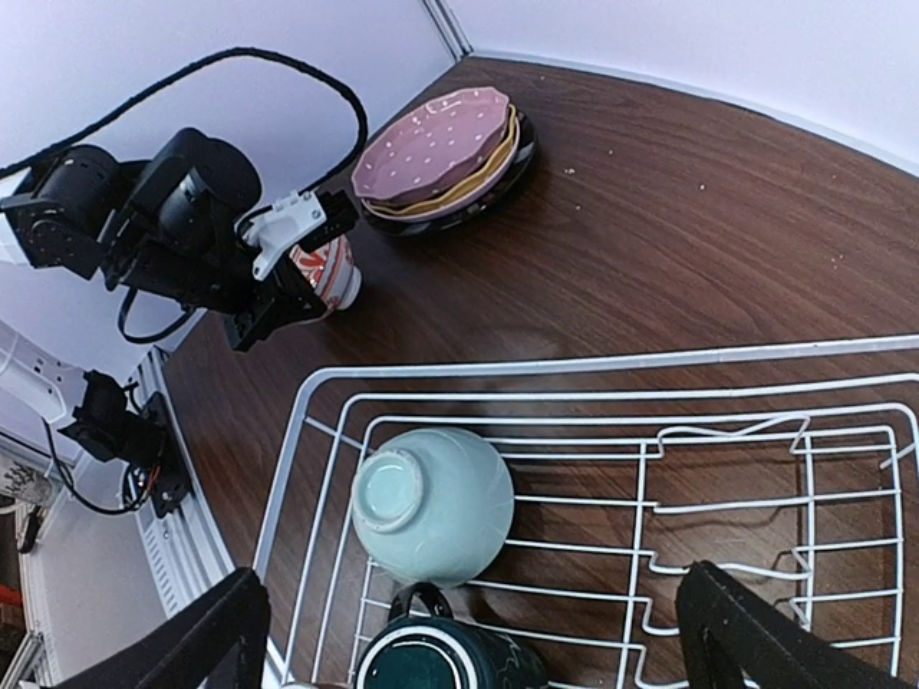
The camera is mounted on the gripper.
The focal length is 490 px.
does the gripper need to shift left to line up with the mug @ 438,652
yep

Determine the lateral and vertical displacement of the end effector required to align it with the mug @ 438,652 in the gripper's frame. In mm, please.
15 left; 134 down

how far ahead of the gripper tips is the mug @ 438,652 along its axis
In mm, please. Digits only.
64

